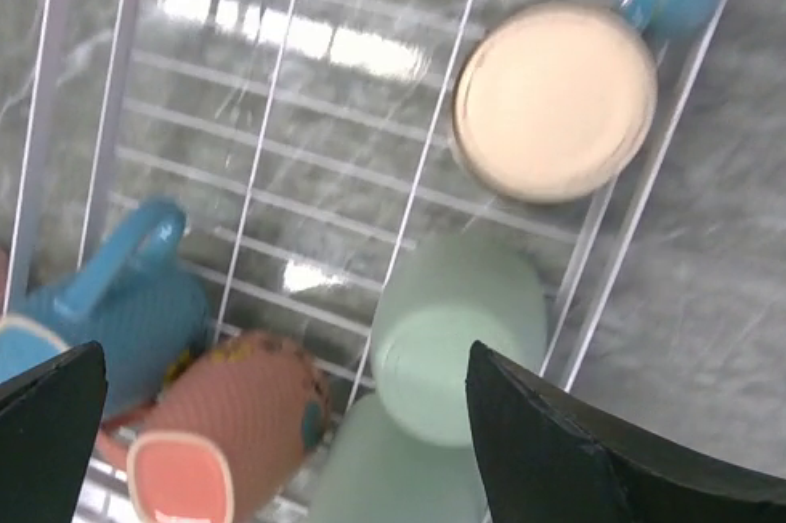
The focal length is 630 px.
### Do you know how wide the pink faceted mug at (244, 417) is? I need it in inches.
Approximately 2.7 in.

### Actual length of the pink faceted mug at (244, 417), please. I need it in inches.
Approximately 4.5 in.

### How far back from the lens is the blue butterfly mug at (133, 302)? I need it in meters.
Approximately 0.306 m.

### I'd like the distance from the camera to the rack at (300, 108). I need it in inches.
Approximately 14.5 in.

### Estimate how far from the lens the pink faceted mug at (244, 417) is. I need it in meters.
Approximately 0.274 m.

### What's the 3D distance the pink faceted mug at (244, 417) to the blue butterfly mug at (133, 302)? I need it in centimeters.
Approximately 8.2 cm.

